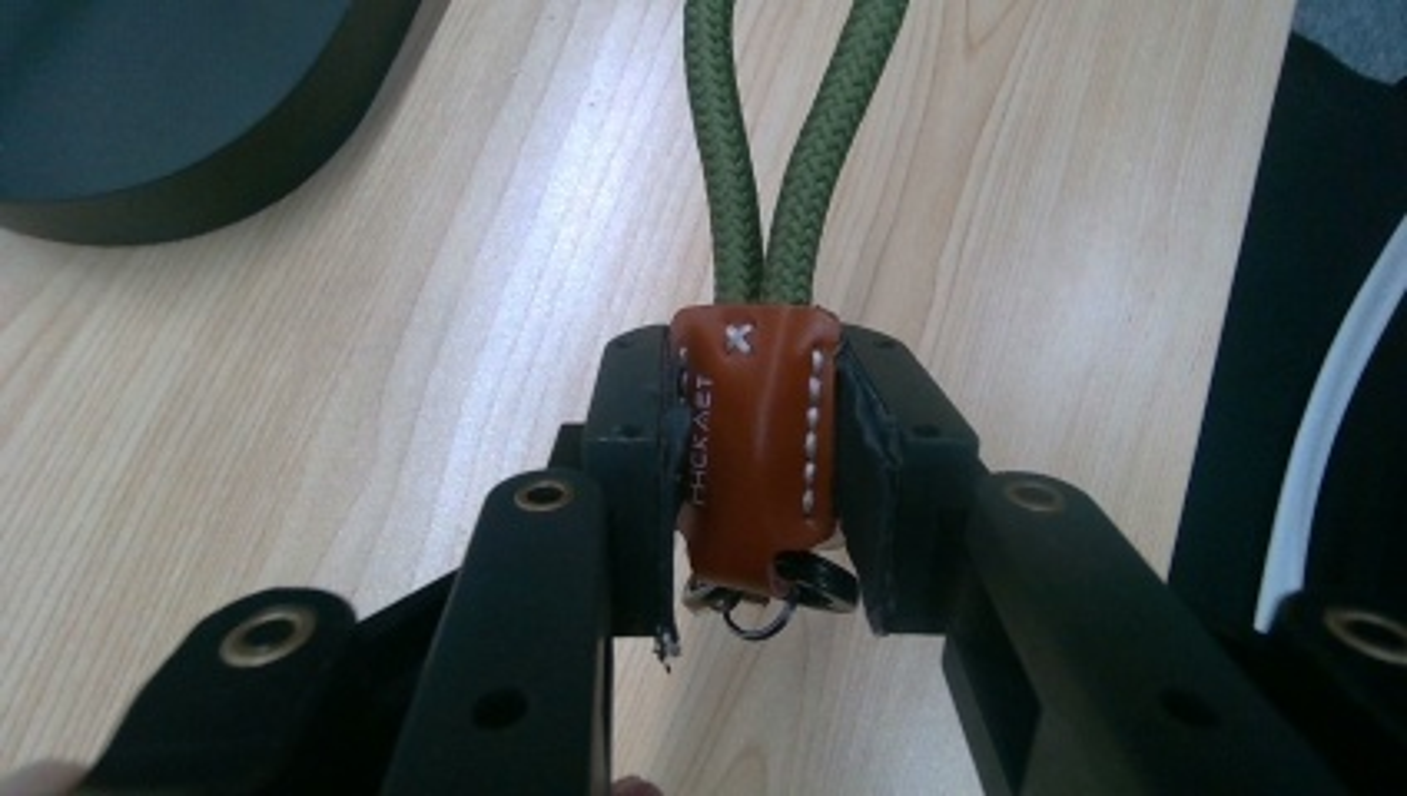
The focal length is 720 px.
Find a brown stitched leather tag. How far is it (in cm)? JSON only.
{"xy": [754, 349], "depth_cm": 9.3}
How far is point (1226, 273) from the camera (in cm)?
22.1
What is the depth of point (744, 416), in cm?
9.3
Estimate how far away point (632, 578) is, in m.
0.083
